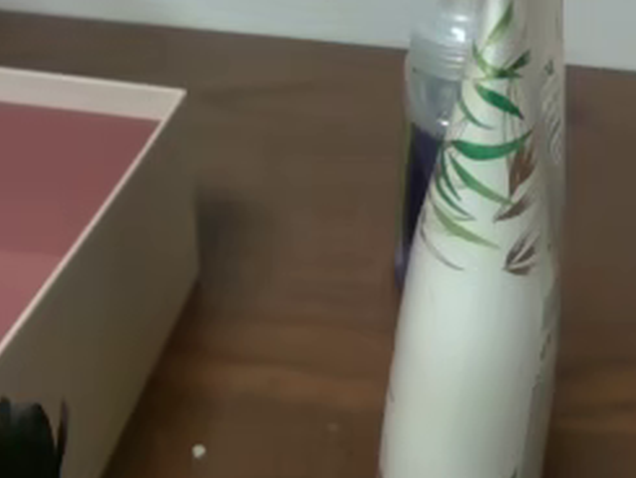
(1) Depth check: which is nearer the camera, the point at 351,419 or the point at 577,22?
Solution: point at 351,419
(2) Depth check: which is nearer the camera, the point at 398,403 or the point at 593,120?
Solution: point at 398,403
(3) Depth check: which is nearer the camera, the point at 123,164 or the point at 458,206?
Solution: point at 458,206
(4) what is distance of the point at 219,435 to the camera
Report lengths in centimeters. Digits only.
Solution: 32.6
(5) Distance between the point at 219,435 and the point at 351,419 please
Report lengths in centimeters. Digits only.
Solution: 4.9
(6) How far apart, point to point, are the point at 577,22 and the point at 123,164 in centimeters? Digits only.
Solution: 35.4
